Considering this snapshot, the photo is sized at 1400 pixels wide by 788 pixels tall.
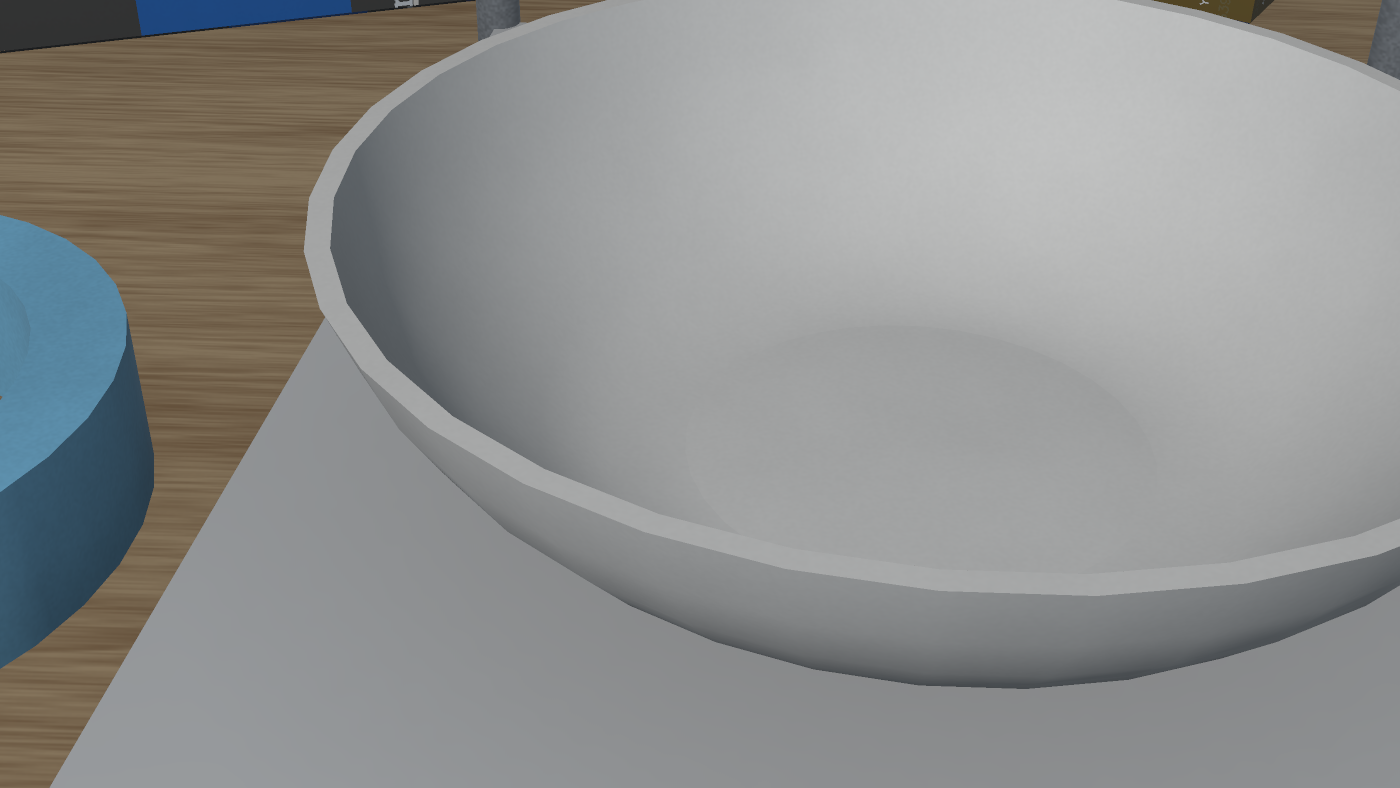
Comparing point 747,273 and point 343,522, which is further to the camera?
point 747,273

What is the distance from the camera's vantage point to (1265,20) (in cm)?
41.1

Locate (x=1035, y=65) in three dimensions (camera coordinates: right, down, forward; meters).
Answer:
(0.053, -0.052, 0.278)

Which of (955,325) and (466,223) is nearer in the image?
(466,223)

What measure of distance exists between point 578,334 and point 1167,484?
0.084 metres

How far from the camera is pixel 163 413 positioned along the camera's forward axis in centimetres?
26.7

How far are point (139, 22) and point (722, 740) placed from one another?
0.262m

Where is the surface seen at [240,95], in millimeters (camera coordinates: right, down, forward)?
(-97, -63, 367)

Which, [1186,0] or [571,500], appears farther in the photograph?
[1186,0]

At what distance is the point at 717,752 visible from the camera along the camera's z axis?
19.5 centimetres

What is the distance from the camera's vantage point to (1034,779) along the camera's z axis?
0.192 metres

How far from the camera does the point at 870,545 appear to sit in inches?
8.64

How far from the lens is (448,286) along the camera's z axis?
234 millimetres

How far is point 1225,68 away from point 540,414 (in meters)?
0.118

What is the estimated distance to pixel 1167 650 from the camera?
16.4 cm

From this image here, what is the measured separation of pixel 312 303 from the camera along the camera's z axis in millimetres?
296

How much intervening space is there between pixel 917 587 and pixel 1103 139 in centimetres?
14.1
